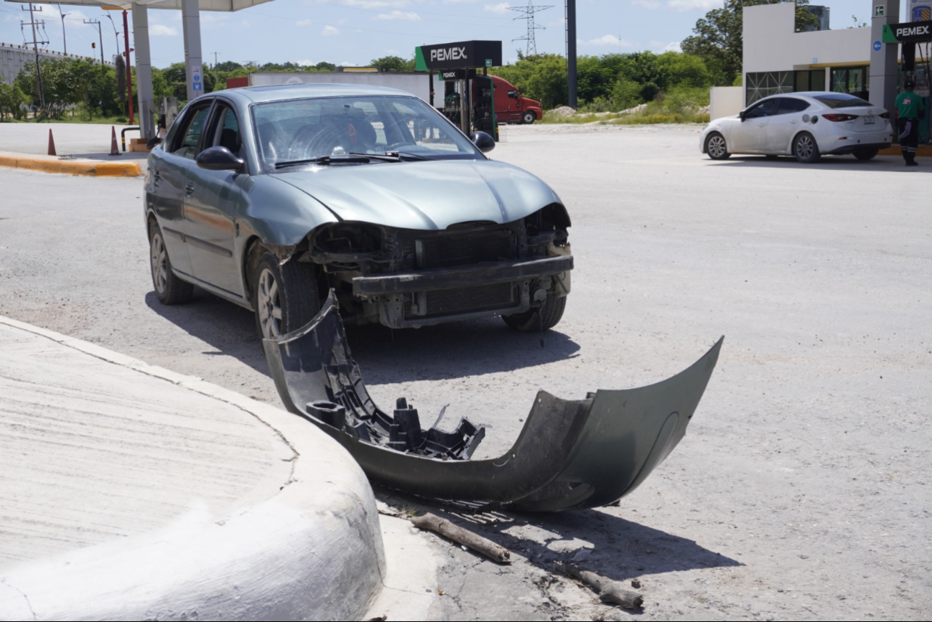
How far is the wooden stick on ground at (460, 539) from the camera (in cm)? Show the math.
Endpoints: (413, 516), (510, 559)
Real size ≈ 38.5 cm
Apparent size = √((510 − 413)² + (559 − 516)²) = 106 px
Focal length ≈ 1050 px
Distance from the camera = focal length × real size / apparent size = 1050 × 38.5 / 106 = 381.4 cm
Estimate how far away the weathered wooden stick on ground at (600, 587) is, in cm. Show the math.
Endpoints: (555, 566), (640, 606)
Real size ≈ 30.1 cm
Apparent size = √((640 − 555)² + (606 − 566)²) = 94 px
Distance from the camera = focal length × real size / apparent size = 1050 × 30.1 / 94 = 336.2 cm
